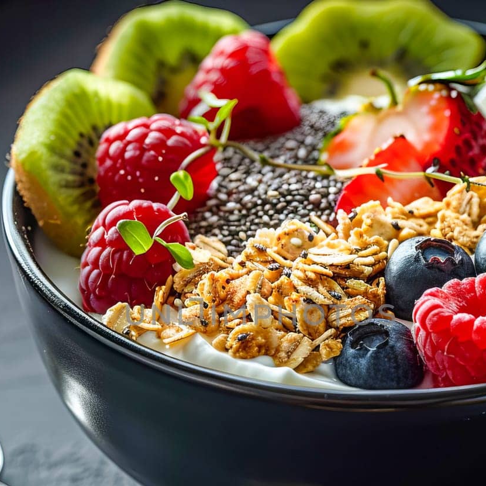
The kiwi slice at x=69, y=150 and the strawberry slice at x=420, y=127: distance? 0.077 metres
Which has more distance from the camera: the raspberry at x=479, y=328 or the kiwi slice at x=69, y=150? the kiwi slice
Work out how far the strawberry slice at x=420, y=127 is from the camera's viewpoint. 0.349 metres
